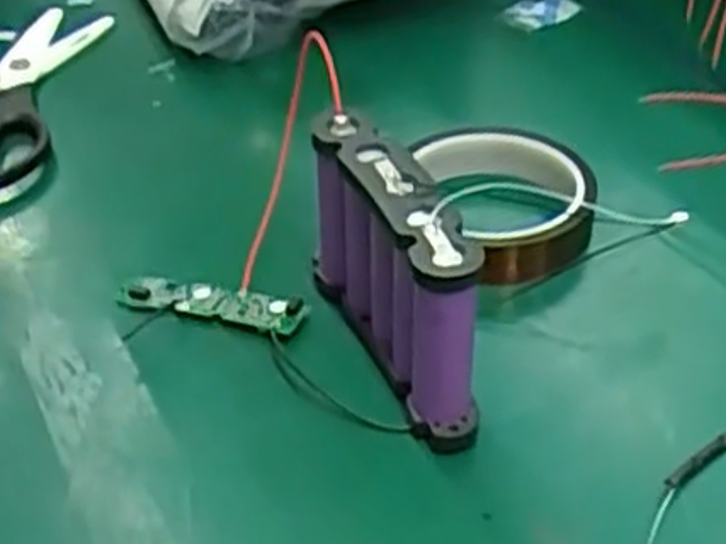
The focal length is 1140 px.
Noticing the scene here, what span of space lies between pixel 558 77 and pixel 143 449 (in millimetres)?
384

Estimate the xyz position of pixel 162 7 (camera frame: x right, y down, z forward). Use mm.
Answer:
(-115, -151, 673)

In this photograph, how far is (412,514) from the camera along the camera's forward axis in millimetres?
389

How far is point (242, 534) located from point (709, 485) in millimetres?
164

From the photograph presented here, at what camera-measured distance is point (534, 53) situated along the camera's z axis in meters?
0.696

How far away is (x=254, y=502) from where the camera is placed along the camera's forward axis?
398 mm

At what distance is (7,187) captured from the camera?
0.550 metres

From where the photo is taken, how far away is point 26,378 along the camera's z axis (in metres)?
0.452

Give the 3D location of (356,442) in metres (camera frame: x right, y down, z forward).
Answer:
(-0.002, 0.064, 0.420)

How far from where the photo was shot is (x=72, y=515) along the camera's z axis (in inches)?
15.48

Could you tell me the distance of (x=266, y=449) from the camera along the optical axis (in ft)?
1.381

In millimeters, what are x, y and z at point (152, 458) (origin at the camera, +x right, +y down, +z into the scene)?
(-78, 69, 420)

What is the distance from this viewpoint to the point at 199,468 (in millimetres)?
414

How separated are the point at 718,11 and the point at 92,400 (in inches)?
15.94

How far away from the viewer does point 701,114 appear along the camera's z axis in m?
0.546

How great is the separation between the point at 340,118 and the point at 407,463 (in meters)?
0.133

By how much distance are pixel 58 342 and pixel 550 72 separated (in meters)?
0.361
